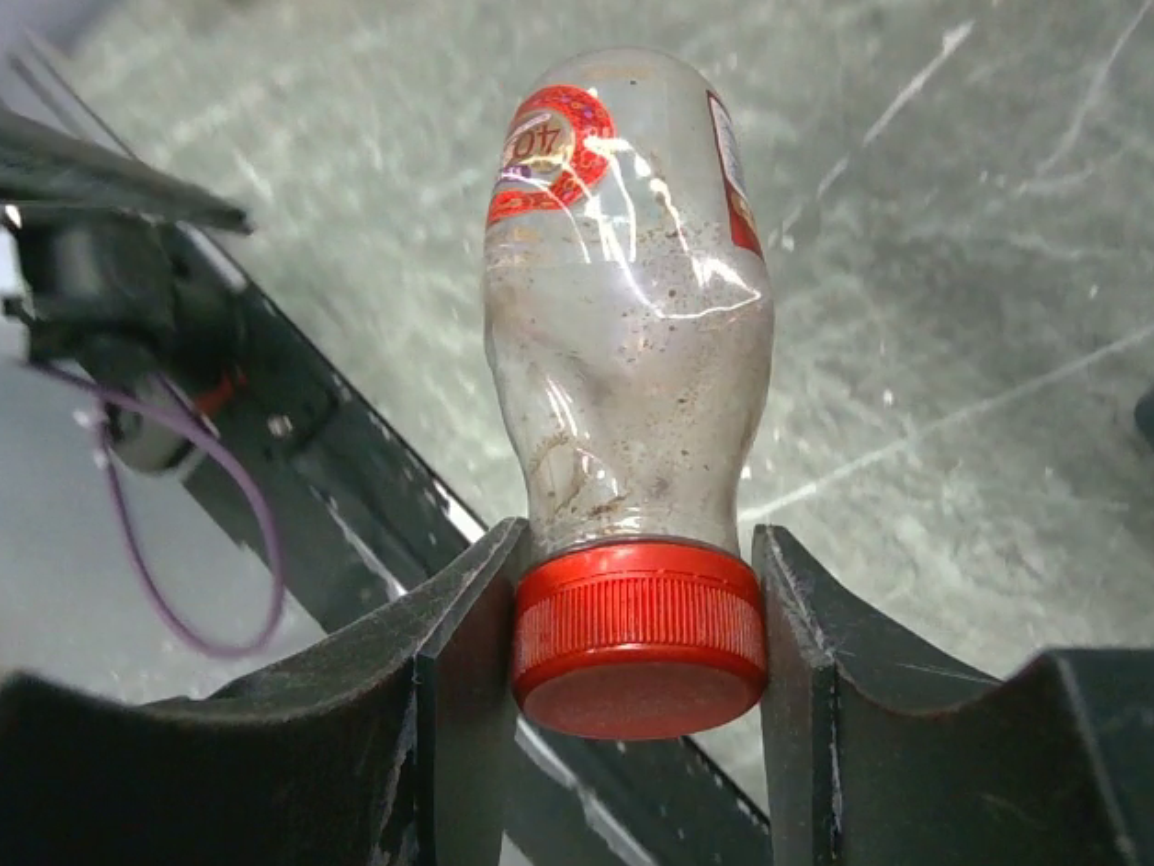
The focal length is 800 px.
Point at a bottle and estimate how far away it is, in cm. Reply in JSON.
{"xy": [631, 331], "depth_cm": 14.4}
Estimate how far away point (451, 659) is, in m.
0.090
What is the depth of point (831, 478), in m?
0.467
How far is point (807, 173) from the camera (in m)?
0.493
